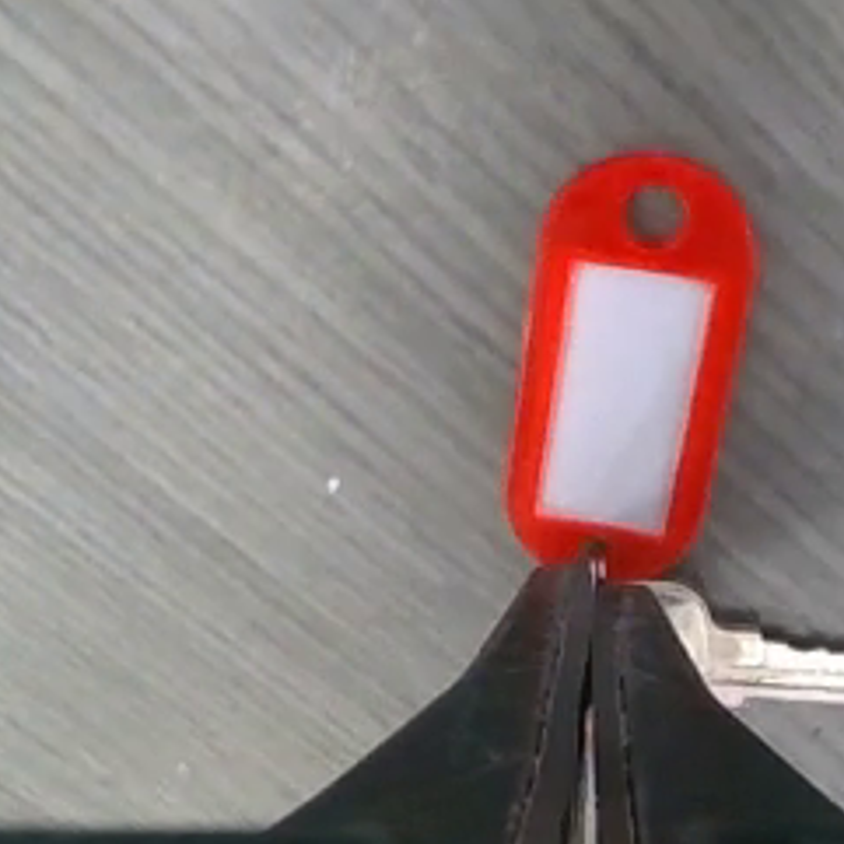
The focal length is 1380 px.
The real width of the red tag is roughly 21 millimetres.
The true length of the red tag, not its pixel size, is 43 millimetres.
